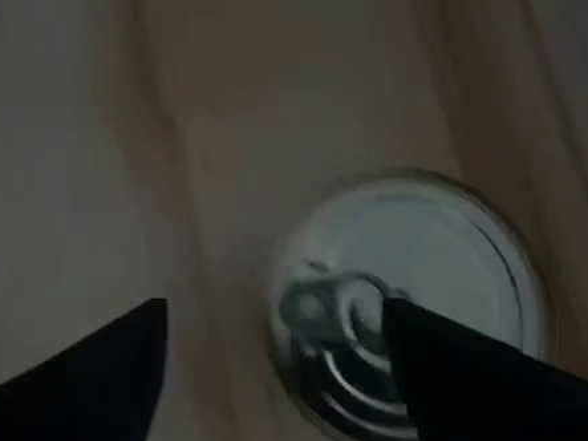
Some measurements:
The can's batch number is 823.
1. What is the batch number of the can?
The can's batch number is 823.
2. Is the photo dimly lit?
Yes, it is quite dark.
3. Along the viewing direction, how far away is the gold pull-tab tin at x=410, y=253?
16.7 cm
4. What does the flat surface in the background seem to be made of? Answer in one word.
Wood
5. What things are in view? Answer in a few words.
A pull-tab can, a wooden surface and two dark gripper fingers.
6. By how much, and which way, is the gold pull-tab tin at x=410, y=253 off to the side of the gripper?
5.6 cm right
